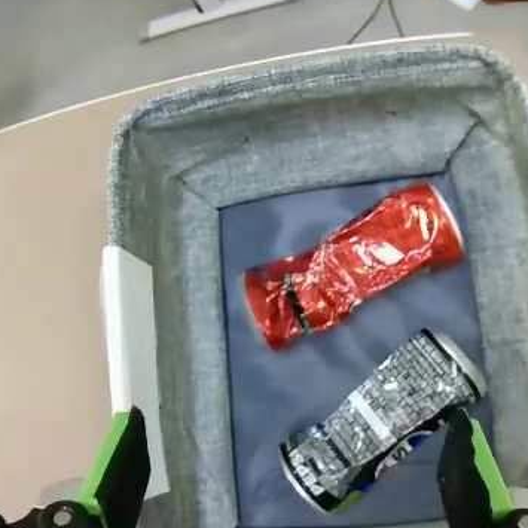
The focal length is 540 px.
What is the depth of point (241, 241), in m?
0.342
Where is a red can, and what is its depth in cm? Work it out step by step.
Location: (350, 264)
Edges: (335, 232), (369, 298)
Span in the image = √((369 − 335)² + (298 − 232)²) = 74 px
Real span ≈ 4.3 cm
Distance = focal length × real span / span in the image = 540 × 4.3 / 74 = 31.4 cm
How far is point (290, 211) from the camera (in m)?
0.339
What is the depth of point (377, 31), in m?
1.157
